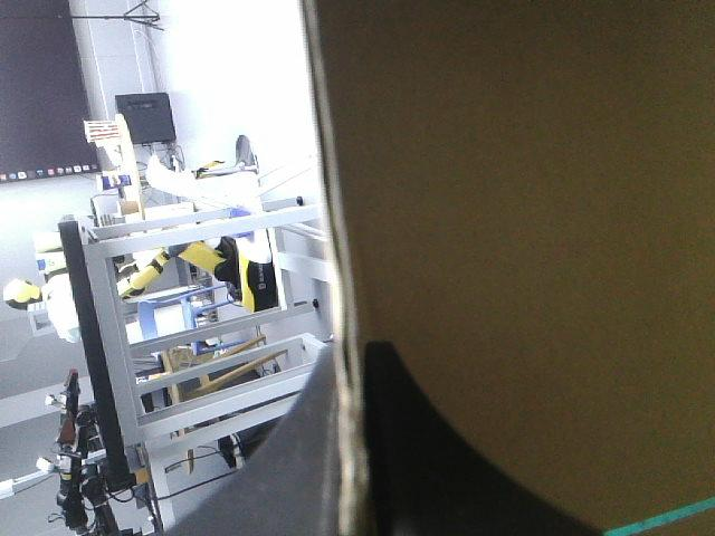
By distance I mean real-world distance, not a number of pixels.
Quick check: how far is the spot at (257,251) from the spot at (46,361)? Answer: The distance separating the spot at (257,251) and the spot at (46,361) is roughly 2.49 m.
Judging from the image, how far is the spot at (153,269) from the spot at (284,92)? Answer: The estimated distance from the spot at (284,92) to the spot at (153,269) is 1.25 m.
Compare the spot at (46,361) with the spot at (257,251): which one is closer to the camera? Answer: Checking the spot at (46,361) against the spot at (257,251), the one with less depth is the spot at (257,251).
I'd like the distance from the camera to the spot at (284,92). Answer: The z-distance from the camera to the spot at (284,92) is 2.91 m.
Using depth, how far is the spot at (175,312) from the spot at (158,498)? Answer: Straight-line distance, the spot at (175,312) to the spot at (158,498): 2.56 m.
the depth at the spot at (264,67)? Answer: The spot at (264,67) is at a depth of 3.09 m.
